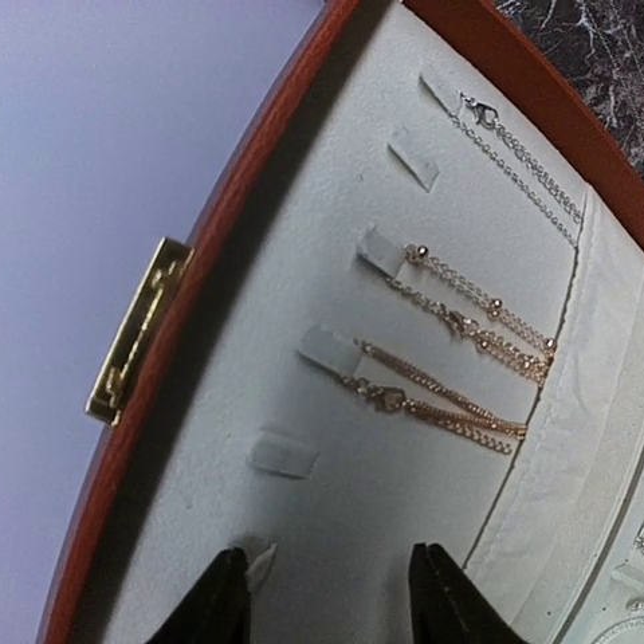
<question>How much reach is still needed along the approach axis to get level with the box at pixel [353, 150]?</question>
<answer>approx. 5.9 cm</answer>
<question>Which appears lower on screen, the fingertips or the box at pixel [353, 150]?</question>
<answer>the fingertips</answer>
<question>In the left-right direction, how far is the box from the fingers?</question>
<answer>0.6 cm right</answer>
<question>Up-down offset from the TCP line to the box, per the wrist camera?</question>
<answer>8.2 cm up</answer>
